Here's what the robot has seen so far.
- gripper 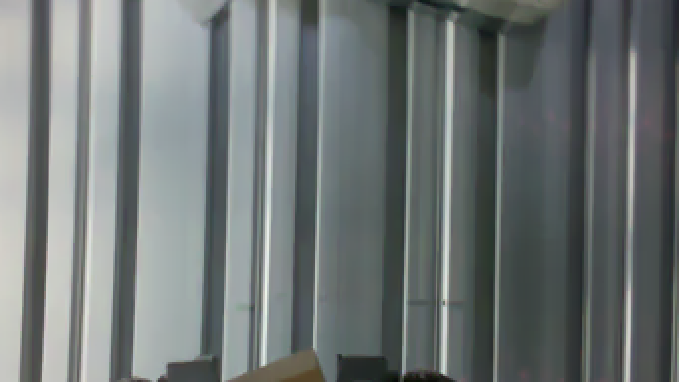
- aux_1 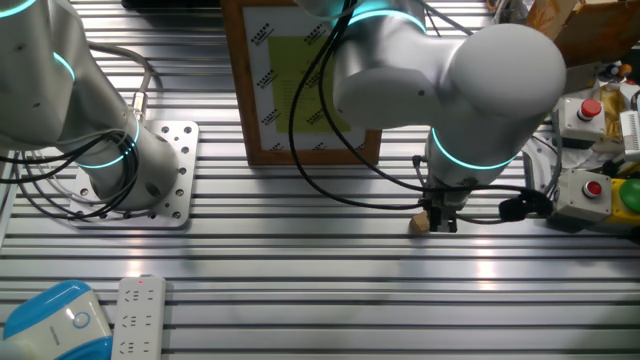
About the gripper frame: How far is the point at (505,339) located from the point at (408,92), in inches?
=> 5 in.
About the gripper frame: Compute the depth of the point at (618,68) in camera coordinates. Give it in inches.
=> 16 in.
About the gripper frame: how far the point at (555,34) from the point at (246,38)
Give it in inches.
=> 5 in.
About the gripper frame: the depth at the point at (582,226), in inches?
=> 16 in.
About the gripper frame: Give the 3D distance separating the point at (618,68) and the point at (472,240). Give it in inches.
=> 4 in.
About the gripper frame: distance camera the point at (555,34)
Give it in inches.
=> 16 in.
